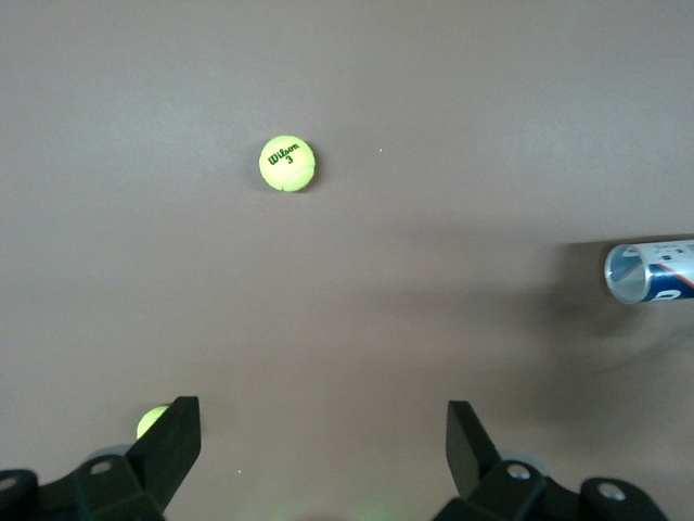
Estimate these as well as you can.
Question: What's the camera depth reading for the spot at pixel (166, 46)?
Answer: 21.0 inches

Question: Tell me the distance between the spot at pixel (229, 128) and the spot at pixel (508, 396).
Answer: 22.0 inches

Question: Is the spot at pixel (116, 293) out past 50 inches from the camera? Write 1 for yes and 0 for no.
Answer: 0

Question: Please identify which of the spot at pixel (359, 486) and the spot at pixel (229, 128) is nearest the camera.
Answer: The spot at pixel (229, 128)

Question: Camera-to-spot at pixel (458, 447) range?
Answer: 5.5 inches

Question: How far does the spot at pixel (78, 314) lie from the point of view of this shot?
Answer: 23.7 inches

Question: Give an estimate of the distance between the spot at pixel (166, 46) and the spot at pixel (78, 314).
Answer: 15.4 inches

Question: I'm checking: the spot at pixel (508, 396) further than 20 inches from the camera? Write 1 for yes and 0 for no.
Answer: 1

